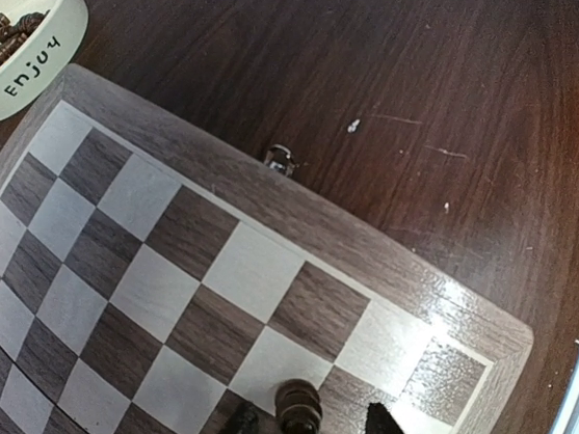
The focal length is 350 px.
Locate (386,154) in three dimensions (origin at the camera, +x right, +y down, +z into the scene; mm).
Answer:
(50, -33, 175)

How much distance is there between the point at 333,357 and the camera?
0.127 metres

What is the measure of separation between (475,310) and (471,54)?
16.8 cm

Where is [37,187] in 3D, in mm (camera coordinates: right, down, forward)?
(-126, -17, 145)

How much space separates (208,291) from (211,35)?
0.156 meters

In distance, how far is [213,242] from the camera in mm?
139

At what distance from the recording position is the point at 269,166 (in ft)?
0.523

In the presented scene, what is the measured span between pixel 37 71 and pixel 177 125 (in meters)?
0.125

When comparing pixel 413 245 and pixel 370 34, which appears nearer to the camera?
pixel 413 245

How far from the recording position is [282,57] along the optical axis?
0.190 m

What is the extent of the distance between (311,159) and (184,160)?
0.063 m

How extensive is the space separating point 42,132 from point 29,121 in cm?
1.5

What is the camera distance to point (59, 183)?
14.6 centimetres

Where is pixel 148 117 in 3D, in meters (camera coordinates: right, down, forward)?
(-0.067, -0.048, 0.154)

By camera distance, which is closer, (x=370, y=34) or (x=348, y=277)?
(x=348, y=277)

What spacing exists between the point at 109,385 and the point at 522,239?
0.712 ft

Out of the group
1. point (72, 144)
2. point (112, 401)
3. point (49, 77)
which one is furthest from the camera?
point (49, 77)

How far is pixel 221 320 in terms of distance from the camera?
0.131m

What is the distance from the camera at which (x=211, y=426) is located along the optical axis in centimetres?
11.9

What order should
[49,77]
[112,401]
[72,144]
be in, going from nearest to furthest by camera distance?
[112,401] < [72,144] < [49,77]

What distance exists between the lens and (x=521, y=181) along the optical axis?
0.172 metres

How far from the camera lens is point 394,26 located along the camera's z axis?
19.9cm
